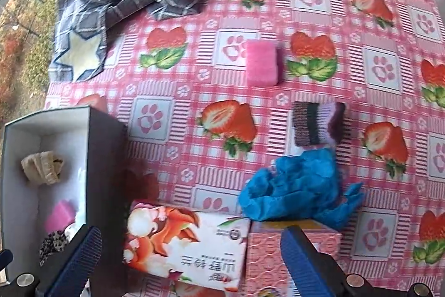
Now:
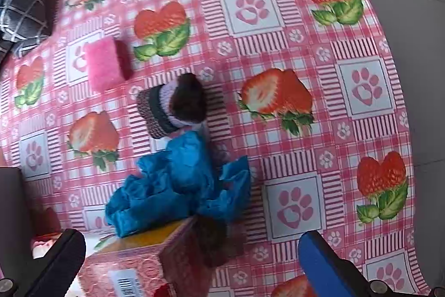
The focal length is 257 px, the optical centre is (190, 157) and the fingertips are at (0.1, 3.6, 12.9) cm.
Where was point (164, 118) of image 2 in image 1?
[315, 131]
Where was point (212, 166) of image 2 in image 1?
[338, 182]
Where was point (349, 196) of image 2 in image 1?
[411, 237]
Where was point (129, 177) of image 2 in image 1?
[264, 170]
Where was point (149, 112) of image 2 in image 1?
[304, 122]
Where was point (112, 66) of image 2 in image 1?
[271, 68]
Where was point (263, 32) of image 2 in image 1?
[388, 91]
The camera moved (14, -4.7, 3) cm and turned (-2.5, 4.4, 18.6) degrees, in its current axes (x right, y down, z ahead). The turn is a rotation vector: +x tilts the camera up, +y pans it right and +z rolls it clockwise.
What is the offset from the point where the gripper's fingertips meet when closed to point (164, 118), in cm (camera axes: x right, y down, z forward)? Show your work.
Match in image 1: (315, 131)
Lens distortion: too large to triangulate
Depth: about 26.9 cm
Right of the camera = (x - centre x) * depth / focal length = (164 - 190) * 26.9 / 257 = -2.7 cm
Down from the camera = (y - centre y) * depth / focal length = (118 - 157) * 26.9 / 257 = -4.1 cm
Offset = (right, down, depth) - fingertips = (-2.7, -4.1, 26.9) - (0.1, 3.6, 12.9) = (-2.8, -7.7, 14.0) cm
Would the fingertips close on that exact spot? no
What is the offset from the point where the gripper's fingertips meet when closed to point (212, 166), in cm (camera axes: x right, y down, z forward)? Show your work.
Match in image 1: (338, 182)
Lens distortion: too large to triangulate
Depth: about 29.7 cm
Right of the camera = (x - centre x) * depth / focal length = (212 - 190) * 29.7 / 257 = 2.5 cm
Down from the camera = (y - centre y) * depth / focal length = (166 - 157) * 29.7 / 257 = 1.0 cm
Offset = (right, down, depth) - fingertips = (2.5, 1.0, 29.7) - (0.1, 3.6, 12.9) = (2.4, -2.6, 16.8) cm
Would the fingertips close on that exact spot? no
